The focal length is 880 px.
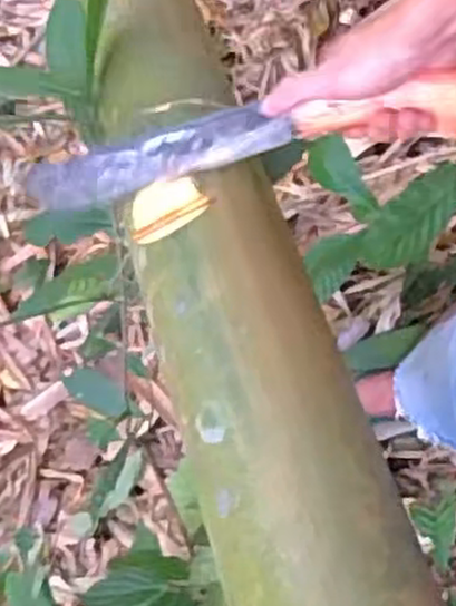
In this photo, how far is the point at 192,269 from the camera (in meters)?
0.661

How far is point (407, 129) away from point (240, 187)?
0.499ft

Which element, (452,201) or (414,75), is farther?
(452,201)

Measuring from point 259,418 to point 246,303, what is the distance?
9.6 cm

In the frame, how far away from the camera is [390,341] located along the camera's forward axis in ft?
4.366

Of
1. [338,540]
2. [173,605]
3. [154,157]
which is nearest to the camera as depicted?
[338,540]

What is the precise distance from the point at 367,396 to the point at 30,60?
1.315 m

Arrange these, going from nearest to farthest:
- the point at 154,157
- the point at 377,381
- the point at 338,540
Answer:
the point at 338,540 → the point at 154,157 → the point at 377,381

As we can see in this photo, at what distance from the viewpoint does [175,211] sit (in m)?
0.701

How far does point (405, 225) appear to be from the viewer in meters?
0.983

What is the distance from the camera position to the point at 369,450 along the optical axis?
587 mm

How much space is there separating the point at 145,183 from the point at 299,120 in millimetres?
153

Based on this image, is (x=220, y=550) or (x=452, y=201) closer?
(x=220, y=550)

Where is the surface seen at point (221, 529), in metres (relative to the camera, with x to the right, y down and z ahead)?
(-0.004, 0.148, 0.581)

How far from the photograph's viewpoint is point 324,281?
120.8cm

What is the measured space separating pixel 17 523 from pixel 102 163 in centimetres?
102.2

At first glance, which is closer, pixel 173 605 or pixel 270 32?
pixel 173 605

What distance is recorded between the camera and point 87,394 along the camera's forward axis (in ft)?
3.970

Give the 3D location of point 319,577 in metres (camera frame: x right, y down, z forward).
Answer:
(0.053, 0.160, 0.518)

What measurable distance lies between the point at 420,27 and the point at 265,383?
0.831 feet

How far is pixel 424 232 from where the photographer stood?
0.974 m

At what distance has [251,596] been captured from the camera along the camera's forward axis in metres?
0.547

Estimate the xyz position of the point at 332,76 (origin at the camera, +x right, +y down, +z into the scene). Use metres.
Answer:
(0.072, -0.155, 0.592)
